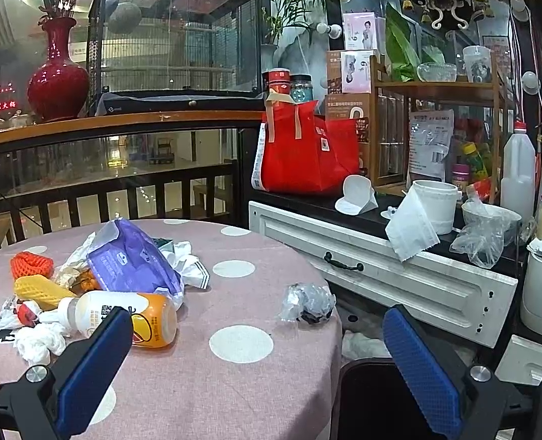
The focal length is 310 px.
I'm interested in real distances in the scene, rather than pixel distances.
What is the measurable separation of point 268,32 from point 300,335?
1278 mm

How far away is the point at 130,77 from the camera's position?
2.631 feet

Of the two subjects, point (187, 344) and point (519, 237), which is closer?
point (187, 344)

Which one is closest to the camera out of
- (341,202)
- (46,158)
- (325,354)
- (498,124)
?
(325,354)

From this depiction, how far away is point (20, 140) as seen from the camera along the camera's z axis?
20.69 inches

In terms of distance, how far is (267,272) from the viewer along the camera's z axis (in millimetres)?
497

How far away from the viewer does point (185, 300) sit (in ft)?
1.34

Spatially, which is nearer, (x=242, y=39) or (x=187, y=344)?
(x=187, y=344)

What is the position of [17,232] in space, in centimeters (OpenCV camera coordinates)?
(-106.5, 5.2, 98.5)

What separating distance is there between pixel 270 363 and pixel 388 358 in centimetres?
32.6

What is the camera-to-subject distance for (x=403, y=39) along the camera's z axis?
665 mm

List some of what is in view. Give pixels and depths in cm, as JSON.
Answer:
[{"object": "bottle", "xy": [155, 317], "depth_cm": 28.3}]

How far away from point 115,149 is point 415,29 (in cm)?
131.5

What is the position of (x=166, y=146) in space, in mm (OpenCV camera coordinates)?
(-513, -364, 1435)

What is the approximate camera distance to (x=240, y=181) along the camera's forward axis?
155.6cm

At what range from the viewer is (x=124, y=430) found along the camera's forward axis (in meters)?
0.19

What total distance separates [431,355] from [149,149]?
59.06 inches

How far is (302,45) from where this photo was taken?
3.933 feet
